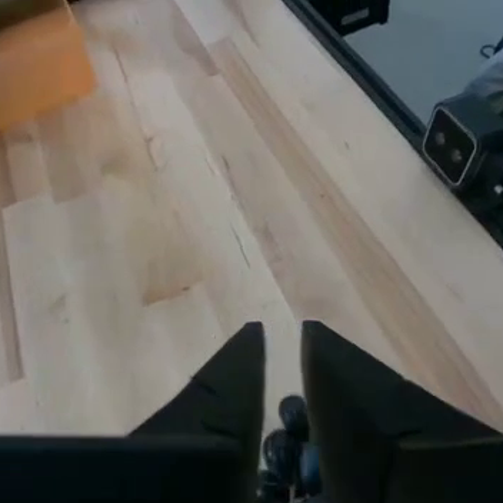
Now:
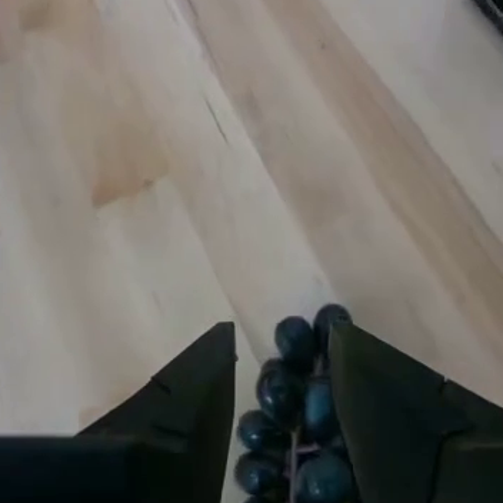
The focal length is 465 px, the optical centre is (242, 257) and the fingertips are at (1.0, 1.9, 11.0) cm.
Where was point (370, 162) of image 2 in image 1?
[357, 283]
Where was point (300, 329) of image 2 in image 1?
[299, 404]
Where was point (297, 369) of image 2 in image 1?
[295, 436]
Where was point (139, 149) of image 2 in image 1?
[180, 263]
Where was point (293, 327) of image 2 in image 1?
[293, 404]
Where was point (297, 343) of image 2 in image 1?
[296, 415]
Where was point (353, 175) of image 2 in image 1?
[344, 292]
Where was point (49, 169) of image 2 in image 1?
[110, 275]
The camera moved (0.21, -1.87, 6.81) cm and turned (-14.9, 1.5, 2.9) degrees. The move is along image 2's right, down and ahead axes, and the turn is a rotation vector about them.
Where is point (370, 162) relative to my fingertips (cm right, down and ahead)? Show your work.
Same point in image 1: (357, 283)
Lens distortion: small
Corrected for the turn = (357, 283) rotated by (14.9, -1.5, -2.9) degrees = (344, 155)
Shift in x = 344 - 370 = -26 px
Pixels from centre = 344 - 242 = 102 px
Depth = (focal length · move right - pixels from centre · move ahead) / shift = (465 · 0.21 - 102 · 6.81) / (-26) = (97.65 - 694.62) / (-26) = -596.97 / (-26) = 23.0 cm
Right of the camera = (x - centre x) · depth / focal length = (370 - 242) · 23.0 / 465 = 6.3 cm
Down from the camera = (y - centre y) · depth / focal length = (162 - 257) · 23.0 / 465 = -4.7 cm
Offset = (right, down, depth) - fingertips = (6.3, -4.7, 23.0) - (1.0, 1.9, 11.0) = (5.3, -6.6, 12.0) cm
Between the fingers? no
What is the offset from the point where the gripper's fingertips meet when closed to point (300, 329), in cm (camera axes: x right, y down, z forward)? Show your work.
Same point in image 1: (299, 404)
Lens distortion: small
Corrected for the turn = (299, 404) rotated by (14.9, -1.5, -2.9) degrees = (288, 276)
Shift in y = 276 - 329 = -53 px
Pixels from centre = 276 - 257 = 19 px
Depth = (focal length · move down - pixels from centre · move ahead) / shift = (465 · (-1.87) - 19 · 6.81) / (-53) = (-869.55 - 129.39) / (-53) = -998.94 / (-53) = 18.8 cm
Right of the camera = (x - centre x) · depth / focal length = (300 - 242) · 18.8 / 465 = 2.3 cm
Down from the camera = (y - centre y) · depth / focal length = (329 - 257) · 18.8 / 465 = 2.9 cm
Offset = (right, down, depth) - fingertips = (2.3, 2.9, 18.8) - (1.0, 1.9, 11.0) = (1.3, 1.0, 7.8) cm
Between the fingers? no
